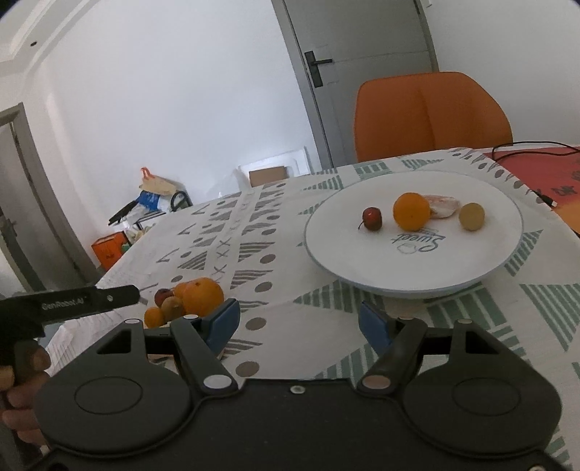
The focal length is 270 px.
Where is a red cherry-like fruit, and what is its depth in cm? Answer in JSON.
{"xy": [372, 218], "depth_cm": 27.6}
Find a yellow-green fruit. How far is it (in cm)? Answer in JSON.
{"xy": [471, 216], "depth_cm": 22.1}
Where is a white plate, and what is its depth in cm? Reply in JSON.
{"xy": [363, 261], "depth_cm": 24.5}
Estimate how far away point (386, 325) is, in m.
0.093
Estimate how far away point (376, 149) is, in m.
0.645
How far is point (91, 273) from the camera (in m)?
2.237
